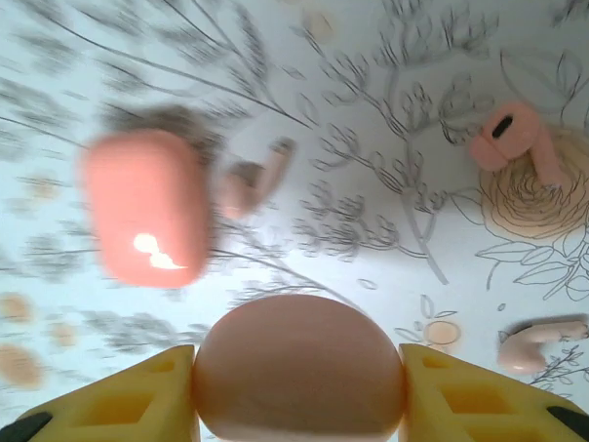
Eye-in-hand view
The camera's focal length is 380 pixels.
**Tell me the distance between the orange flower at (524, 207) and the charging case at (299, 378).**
roughly 10.2 centimeters

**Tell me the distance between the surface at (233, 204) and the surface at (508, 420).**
roughly 10.6 centimeters

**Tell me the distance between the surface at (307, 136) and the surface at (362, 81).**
roughly 2.6 centimeters

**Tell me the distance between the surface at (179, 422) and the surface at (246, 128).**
roughly 10.0 centimeters

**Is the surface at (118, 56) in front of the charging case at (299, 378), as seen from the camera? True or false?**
false

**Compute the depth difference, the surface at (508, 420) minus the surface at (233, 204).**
roughly -8.1 centimeters

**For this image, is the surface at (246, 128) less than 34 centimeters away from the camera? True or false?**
true

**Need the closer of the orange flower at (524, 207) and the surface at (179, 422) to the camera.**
the surface at (179, 422)

